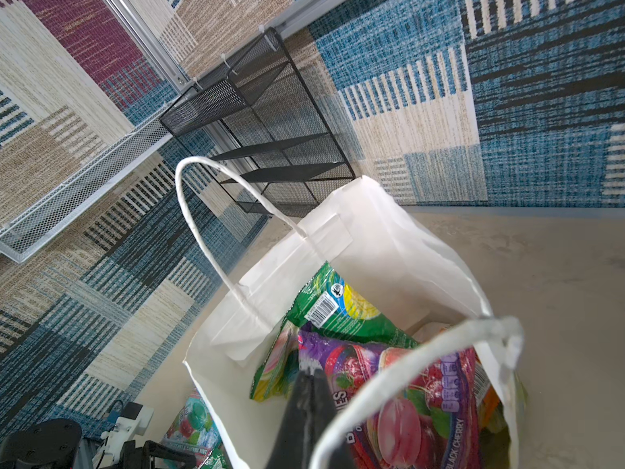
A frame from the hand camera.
The range from the camera to the spot at pixel (572,19) is 0.293 metres.
The segment joining the spot at pixel (359,29) and the spot at pixel (345,347) has a length of 0.422 metres.
The spot at pixel (445,15) sits 0.345 metres from the camera.
In camera coordinates, the spot at pixel (607,263) has a depth of 0.336 metres.
Between the spot at pixel (607,263) and the spot at pixel (611,449), the distance is 0.196 metres.
